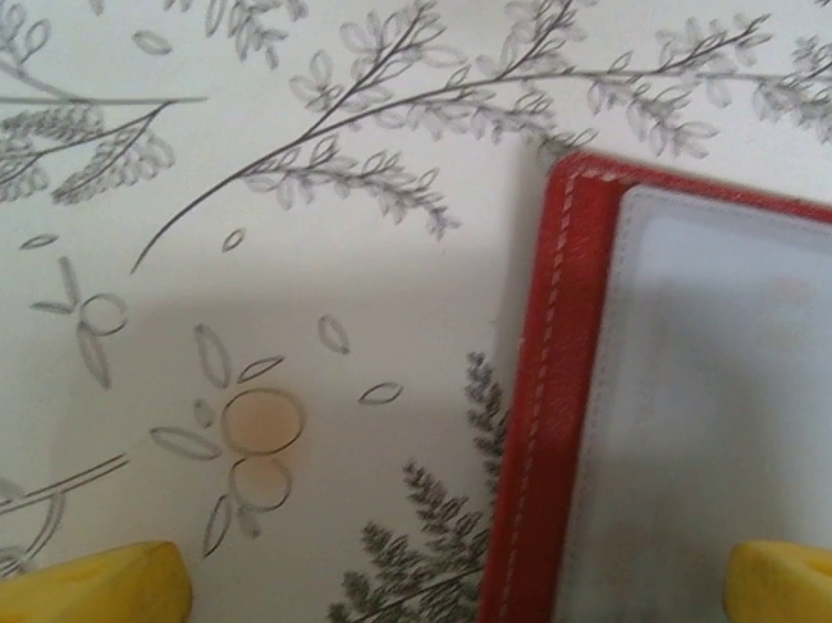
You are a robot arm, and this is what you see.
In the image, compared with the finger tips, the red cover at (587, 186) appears higher.
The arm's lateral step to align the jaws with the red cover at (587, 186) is 18 mm to the right.
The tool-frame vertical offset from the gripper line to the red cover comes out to 53 mm up.
